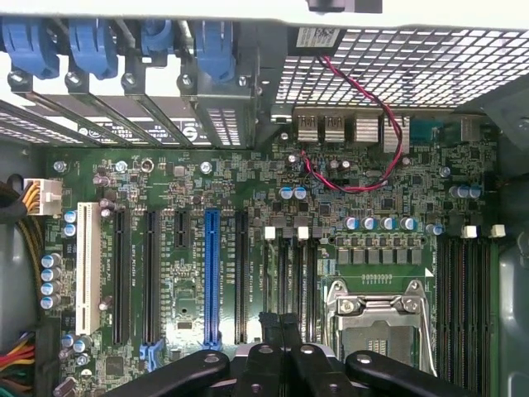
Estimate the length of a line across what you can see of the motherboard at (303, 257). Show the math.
True span ≈ 30.7 cm
Edge pixels: (62, 259), (496, 257)
Span in pixels = √((496 − 62)² + (259 − 257)²) = 434 px
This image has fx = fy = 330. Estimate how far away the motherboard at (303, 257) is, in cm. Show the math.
Depth = focal length × true span ÷ span in pixels = 330 × 30.7 ÷ 434 = 23.3 cm
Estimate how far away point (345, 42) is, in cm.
11.9
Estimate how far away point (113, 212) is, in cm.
21.9
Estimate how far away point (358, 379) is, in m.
0.091
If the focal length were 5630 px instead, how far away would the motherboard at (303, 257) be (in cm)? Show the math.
Depth = focal length × true span ÷ span in pixels = 5630 × 30.7 ÷ 434 = 398.3 cm
